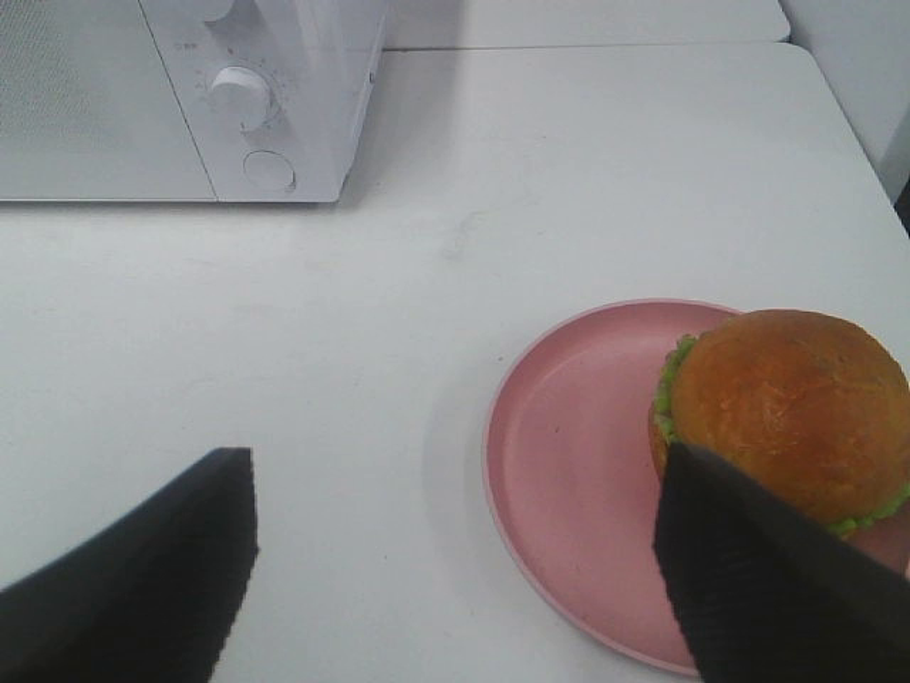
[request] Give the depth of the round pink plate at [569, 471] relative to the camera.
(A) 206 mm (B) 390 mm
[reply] (B)
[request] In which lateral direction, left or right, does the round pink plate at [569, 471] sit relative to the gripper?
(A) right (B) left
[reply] (A)
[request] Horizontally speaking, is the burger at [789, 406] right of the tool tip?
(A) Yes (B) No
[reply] (A)
